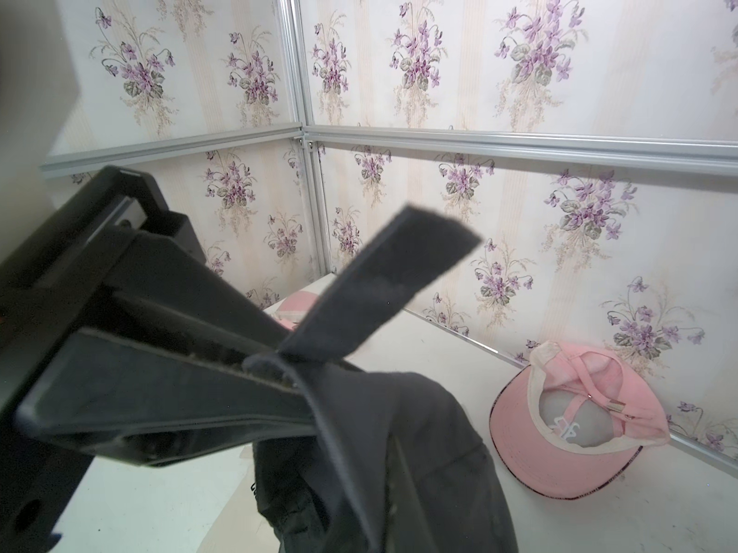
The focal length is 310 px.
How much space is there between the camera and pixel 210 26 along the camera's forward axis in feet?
2.044

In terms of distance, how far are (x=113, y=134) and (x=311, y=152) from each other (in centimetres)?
41.5

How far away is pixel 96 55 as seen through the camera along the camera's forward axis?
52.4cm

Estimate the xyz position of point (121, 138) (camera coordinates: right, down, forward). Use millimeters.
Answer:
(-458, -238, 577)

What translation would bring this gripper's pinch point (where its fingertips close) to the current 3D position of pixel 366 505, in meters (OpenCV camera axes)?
(-0.003, -0.004, -0.029)

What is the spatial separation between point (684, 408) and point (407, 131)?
0.639 metres

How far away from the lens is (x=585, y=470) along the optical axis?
410mm

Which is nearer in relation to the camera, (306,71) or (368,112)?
(368,112)

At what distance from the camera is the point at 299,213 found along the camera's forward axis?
35.38 inches

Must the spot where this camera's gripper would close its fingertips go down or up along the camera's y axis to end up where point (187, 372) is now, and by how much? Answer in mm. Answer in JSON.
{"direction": "up", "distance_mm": 28}

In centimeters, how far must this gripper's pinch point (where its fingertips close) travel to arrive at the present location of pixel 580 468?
47.0

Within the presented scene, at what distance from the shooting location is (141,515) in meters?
0.432

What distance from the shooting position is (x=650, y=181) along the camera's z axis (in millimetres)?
418

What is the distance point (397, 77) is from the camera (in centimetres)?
61.2

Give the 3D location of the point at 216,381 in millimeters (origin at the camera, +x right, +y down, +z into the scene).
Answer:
(-39, 25, 81)

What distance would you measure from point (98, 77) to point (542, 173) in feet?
2.511

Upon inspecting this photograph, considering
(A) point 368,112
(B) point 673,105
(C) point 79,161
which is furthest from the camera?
(A) point 368,112

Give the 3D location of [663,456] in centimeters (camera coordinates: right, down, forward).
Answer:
(43.6, 24.8, 45.2)

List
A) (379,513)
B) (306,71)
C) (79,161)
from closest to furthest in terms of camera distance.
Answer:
(379,513)
(79,161)
(306,71)

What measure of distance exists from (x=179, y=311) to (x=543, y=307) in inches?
24.80

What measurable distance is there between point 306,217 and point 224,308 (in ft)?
2.806

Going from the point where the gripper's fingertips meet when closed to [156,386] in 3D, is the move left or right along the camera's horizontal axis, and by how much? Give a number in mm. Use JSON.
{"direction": "left", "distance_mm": 53}

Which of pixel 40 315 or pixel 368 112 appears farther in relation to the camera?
pixel 368 112

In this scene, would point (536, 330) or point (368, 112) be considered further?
point (368, 112)

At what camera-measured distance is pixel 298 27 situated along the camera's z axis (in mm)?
718

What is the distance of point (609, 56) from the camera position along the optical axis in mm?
400

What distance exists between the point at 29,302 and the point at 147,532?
50.4cm
